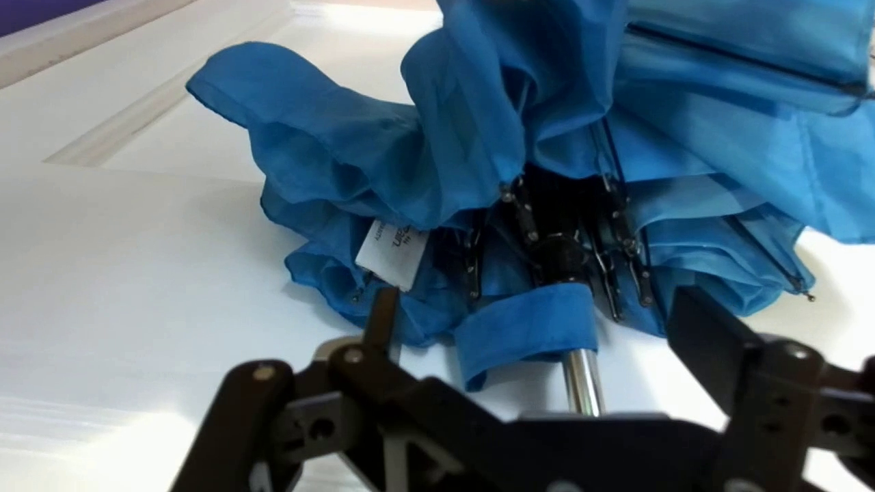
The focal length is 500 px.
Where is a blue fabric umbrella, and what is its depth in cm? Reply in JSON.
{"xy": [584, 87], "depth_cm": 18.3}
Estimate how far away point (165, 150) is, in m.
0.406
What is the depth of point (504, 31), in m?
0.181
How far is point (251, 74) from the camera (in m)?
0.254
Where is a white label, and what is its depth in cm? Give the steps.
Location: (393, 247)
Edge pixels: (363, 243), (419, 263)
Span in pixels = √((419 − 363)² + (263 − 243)²) = 59 px
True span ≈ 2.8 cm
Distance = focal length × true span ÷ span in pixels = 500 × 2.8 ÷ 59 = 23.7 cm
